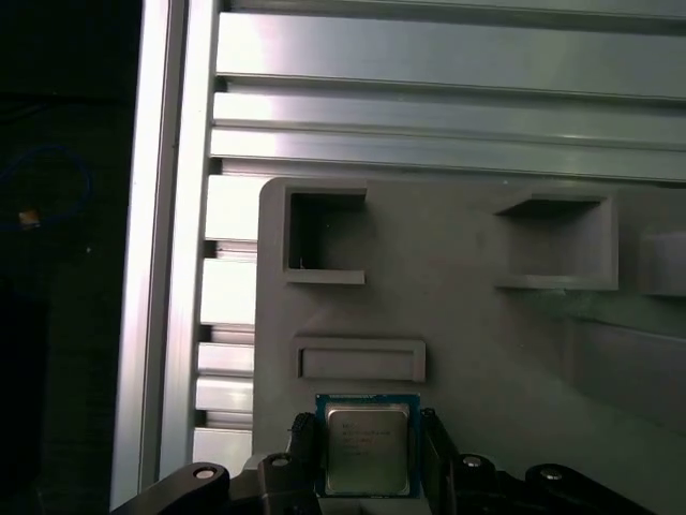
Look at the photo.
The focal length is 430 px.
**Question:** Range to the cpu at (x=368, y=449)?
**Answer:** 14.3 centimeters

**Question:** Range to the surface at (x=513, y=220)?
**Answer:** 19.4 centimeters

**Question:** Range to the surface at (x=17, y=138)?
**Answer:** 105.4 centimeters

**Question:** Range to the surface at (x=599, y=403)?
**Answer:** 19.2 centimeters

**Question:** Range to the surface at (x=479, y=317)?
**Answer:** 19.3 centimeters

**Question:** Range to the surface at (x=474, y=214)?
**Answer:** 19.5 centimeters

